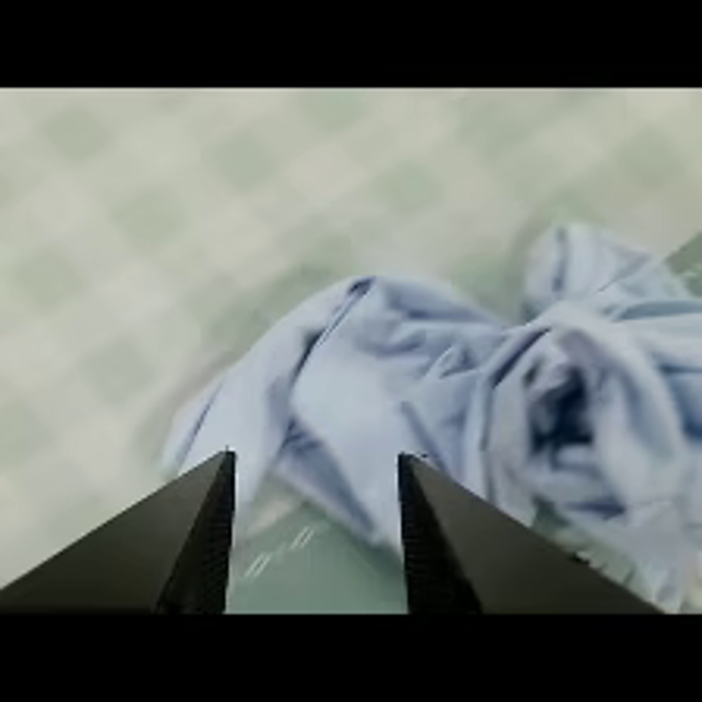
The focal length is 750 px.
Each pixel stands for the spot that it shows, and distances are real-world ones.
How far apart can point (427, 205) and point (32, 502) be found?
317 millimetres

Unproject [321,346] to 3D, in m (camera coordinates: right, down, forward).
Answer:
(-0.004, -0.011, 0.487)

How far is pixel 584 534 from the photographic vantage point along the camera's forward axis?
0.474m

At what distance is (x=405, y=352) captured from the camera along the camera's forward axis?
0.490m

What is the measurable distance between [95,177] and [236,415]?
18.5 centimetres

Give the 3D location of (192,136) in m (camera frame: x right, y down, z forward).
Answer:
(-0.091, -0.153, 0.508)

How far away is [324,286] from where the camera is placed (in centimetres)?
49.4

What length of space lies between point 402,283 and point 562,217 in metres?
0.121

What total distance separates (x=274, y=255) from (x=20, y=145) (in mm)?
185

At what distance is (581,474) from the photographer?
0.453 metres

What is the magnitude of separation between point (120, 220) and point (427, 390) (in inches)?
9.01

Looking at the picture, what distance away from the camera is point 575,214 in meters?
0.513

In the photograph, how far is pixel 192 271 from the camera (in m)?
0.490

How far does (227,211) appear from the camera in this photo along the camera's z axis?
0.499 m

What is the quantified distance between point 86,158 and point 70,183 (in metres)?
0.020

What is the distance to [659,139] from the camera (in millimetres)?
528

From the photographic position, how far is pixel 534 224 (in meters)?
0.511

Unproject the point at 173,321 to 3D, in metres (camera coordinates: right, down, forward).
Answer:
(-0.098, -0.027, 0.483)
